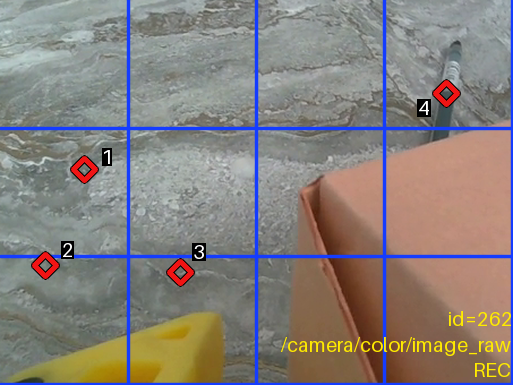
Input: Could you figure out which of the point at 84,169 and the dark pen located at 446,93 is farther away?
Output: The dark pen located at 446,93.
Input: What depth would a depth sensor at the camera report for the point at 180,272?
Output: 16.4 cm.
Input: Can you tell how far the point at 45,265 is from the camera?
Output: 16.4 cm.
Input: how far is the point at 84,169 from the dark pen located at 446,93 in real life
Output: 18.3 cm.
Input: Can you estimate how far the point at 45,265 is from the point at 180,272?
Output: 4.8 cm.
